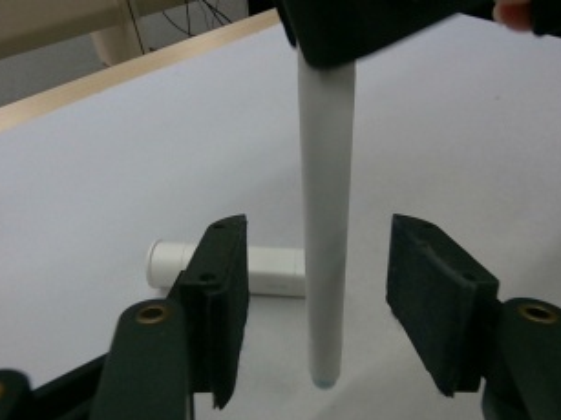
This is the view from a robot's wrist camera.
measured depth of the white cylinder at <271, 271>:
201 mm
